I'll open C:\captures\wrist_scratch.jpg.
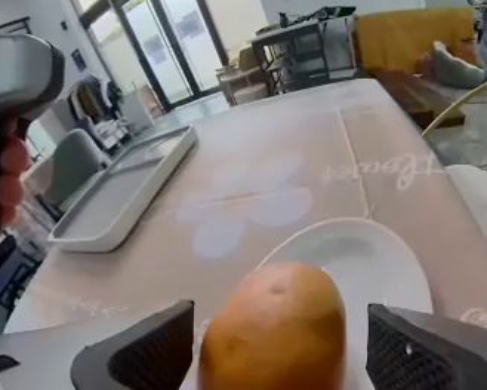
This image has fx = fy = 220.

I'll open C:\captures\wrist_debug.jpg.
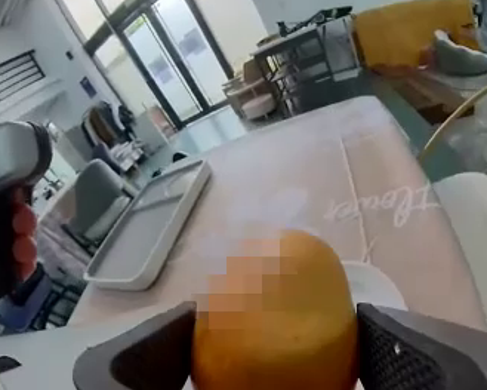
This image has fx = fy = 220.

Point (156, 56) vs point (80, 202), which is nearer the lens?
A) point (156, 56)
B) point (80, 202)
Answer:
B
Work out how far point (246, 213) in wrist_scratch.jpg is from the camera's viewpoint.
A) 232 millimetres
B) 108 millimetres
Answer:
A
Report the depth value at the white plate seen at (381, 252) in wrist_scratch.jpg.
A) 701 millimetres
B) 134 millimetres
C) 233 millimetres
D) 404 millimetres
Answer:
B
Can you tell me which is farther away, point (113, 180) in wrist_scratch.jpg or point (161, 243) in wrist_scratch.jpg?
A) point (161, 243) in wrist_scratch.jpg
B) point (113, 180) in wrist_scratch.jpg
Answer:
B
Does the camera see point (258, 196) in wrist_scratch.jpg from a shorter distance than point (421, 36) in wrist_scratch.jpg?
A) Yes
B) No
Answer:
A
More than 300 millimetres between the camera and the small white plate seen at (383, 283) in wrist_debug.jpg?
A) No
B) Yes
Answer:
A
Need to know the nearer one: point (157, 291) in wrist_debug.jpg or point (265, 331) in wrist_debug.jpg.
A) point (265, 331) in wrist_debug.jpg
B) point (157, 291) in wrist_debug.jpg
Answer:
A
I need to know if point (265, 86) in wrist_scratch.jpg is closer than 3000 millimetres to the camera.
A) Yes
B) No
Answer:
A
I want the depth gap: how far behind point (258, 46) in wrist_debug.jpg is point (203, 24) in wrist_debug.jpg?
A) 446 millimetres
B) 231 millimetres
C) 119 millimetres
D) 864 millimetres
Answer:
D
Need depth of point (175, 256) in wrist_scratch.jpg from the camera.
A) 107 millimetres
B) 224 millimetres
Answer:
B
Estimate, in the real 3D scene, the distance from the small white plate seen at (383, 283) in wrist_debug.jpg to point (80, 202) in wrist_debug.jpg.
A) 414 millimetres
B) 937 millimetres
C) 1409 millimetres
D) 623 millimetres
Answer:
C
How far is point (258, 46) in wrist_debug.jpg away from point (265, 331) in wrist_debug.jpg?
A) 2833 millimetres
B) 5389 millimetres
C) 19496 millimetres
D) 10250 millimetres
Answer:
A
